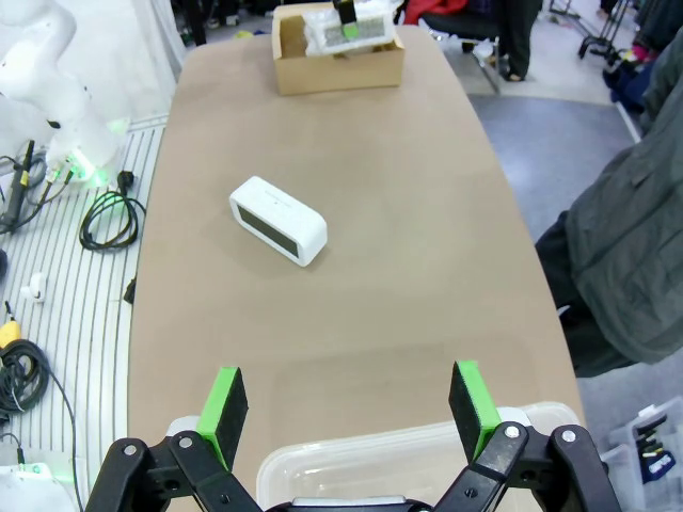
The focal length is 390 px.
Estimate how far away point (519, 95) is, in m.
2.106
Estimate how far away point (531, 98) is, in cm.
210.3
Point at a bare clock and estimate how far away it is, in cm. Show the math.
Location: (279, 221)
Edges: (236, 190), (321, 248)
Size in the image = √((321 − 236)² + (248 − 190)²) = 103 px
True size ≈ 14.0 cm
Depth = focal length × true size / size in the image = 390 × 14.0 / 103 = 53.0 cm
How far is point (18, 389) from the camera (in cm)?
52.9
